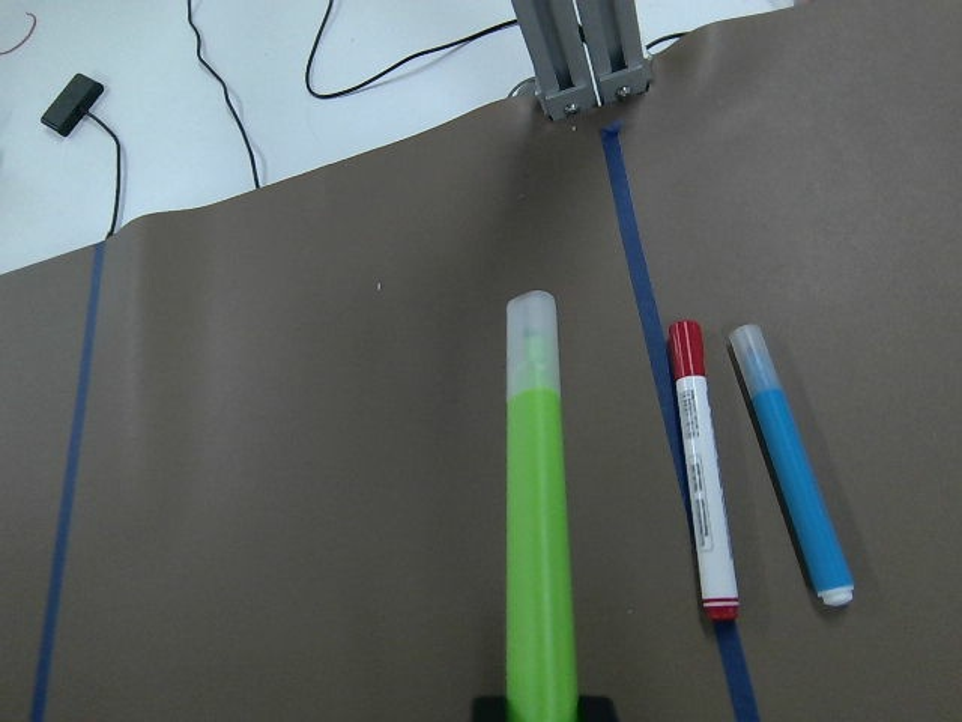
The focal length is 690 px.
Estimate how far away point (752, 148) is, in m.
0.393
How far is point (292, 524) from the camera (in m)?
0.386
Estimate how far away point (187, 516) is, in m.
0.405
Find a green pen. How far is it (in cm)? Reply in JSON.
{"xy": [543, 670], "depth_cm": 14.9}
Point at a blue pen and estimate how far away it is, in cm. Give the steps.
Position in the image: (819, 545)
Opposite edges: (739, 328), (841, 605)
Apparent size = sqrt((841 - 739)**2 + (605 - 328)**2) = 295 px
True size ~ 13.5 cm
Distance from the camera = focal length * true size / apparent size = 690 * 13.5 / 295 = 31.6 cm
